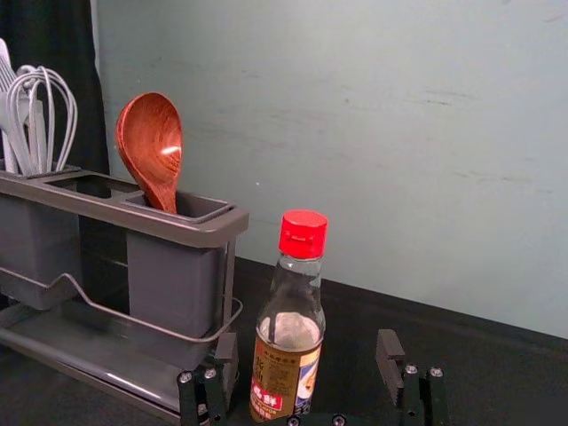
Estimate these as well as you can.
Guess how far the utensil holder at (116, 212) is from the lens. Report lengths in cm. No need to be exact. ~22 cm
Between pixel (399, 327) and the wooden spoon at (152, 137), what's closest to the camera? the wooden spoon at (152, 137)
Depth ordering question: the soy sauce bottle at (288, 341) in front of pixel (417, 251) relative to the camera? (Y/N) Y
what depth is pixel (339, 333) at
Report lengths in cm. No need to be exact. ~39 cm
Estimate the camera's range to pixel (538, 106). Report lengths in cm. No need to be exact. ~62 cm
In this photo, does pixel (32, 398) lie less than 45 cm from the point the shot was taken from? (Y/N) Y
